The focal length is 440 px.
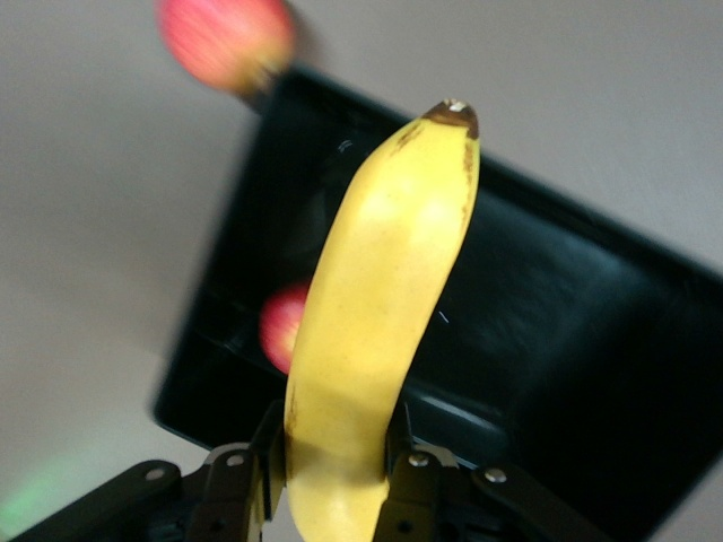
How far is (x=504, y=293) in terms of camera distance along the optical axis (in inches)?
13.27

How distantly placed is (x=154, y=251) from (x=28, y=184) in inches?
4.68

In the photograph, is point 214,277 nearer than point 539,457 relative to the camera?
Yes

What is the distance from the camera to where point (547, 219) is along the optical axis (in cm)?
31.8

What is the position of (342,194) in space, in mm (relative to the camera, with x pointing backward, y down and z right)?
(-333, -62, -17)

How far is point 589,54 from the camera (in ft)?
0.94

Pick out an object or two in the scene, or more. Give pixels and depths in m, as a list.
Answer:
- box (564, 328): 0.339 m
- banana (377, 328): 0.119 m

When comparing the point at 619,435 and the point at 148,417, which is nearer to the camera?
the point at 619,435

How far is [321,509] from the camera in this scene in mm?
142

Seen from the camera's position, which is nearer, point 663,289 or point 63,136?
point 663,289

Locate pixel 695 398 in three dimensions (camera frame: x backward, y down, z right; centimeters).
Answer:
(-28.6, 8.1, 21.8)

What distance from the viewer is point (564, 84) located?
0.29m

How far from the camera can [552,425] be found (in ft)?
1.19

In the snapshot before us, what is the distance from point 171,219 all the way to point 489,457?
0.34 m

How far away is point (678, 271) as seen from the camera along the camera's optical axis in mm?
310

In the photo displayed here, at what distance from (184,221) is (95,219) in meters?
0.08

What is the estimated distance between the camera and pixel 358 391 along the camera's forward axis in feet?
0.41

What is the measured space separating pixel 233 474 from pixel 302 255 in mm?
249
